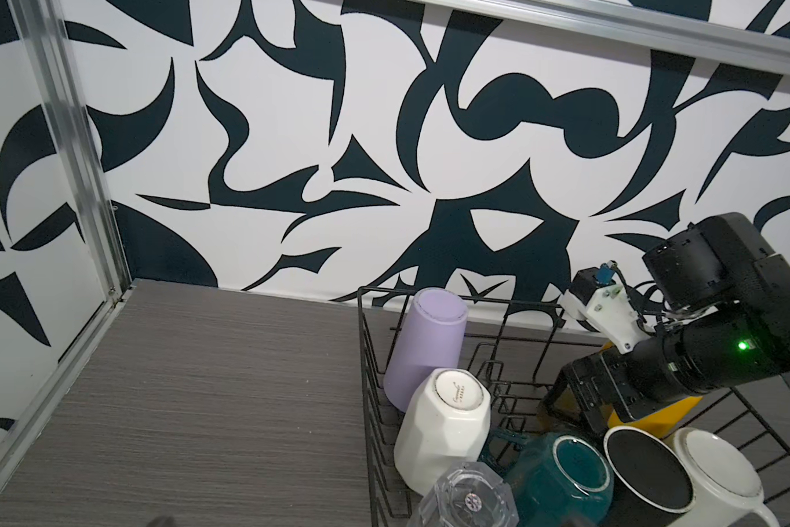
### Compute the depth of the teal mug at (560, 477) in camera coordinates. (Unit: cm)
30.4 centimeters

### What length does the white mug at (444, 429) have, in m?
0.124 meters

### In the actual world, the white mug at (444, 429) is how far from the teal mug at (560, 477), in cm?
9.3 centimeters

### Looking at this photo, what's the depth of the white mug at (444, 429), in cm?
33.4 centimeters

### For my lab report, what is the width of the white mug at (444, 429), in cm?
7.2 centimeters

